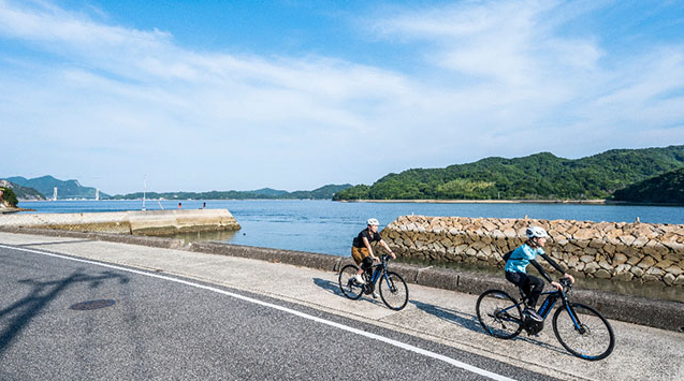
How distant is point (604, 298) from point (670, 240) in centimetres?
1783

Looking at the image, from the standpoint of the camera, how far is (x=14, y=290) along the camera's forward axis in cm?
811

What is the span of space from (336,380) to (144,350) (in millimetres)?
2454

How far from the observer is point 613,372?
4.48 m

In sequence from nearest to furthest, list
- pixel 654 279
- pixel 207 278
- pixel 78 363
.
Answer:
pixel 78 363 → pixel 207 278 → pixel 654 279

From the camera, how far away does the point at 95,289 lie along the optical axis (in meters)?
8.24

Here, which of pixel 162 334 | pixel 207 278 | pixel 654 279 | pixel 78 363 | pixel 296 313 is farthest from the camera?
pixel 654 279

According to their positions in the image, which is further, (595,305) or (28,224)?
(28,224)

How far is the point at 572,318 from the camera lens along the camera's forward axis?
508cm

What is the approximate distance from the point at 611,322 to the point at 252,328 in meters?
5.44

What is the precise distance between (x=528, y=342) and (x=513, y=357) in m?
0.71

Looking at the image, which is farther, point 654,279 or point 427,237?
point 427,237

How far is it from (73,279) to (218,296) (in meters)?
4.04

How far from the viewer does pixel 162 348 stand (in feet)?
16.4

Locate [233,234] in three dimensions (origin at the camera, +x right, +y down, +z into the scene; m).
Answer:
(-12.39, 5.06, 46.50)

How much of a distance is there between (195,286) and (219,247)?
17.7 feet

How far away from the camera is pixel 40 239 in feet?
60.6

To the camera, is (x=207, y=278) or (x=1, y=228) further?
(x=1, y=228)

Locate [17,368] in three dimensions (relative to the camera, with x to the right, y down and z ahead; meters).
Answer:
(-3.48, 1.92, 4.37)

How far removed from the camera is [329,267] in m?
10.7

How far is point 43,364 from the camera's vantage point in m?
4.48

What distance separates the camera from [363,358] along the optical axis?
4715 mm

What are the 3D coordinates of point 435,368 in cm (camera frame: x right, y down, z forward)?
(102, 195, 445)
